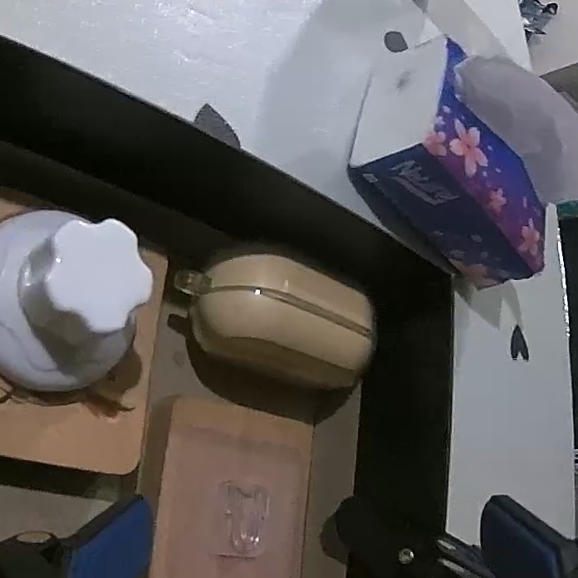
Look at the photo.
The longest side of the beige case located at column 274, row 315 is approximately 7.3 centimetres.
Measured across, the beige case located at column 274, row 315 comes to 3.8 centimetres.
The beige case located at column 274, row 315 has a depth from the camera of 19.4 centimetres.
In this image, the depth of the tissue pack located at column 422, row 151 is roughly 25.9 centimetres.
